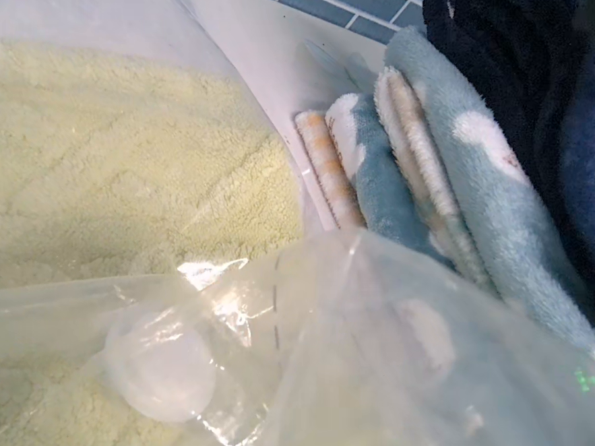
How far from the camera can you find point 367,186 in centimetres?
34.2

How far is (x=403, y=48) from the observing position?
34.2cm

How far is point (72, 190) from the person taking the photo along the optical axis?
190 mm

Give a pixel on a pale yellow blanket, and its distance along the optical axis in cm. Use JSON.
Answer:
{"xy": [25, 155], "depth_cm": 18.3}

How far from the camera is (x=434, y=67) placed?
31.9 centimetres

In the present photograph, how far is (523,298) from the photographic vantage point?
0.876 feet

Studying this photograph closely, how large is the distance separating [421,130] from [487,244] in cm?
8.5

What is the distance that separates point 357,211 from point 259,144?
0.120 m

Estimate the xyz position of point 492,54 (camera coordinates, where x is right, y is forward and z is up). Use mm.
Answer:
(121, 309, 100)

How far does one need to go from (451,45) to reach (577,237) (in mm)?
138

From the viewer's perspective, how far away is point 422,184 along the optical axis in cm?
32.2

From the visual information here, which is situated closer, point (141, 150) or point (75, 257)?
point (75, 257)

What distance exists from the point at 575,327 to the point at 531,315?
0.022 meters

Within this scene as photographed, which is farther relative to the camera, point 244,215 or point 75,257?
point 244,215

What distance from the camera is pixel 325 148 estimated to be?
0.377 meters

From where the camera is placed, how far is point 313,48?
0.492m

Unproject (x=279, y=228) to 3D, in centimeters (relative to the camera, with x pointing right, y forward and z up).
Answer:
(-1.3, 26.1, -0.4)
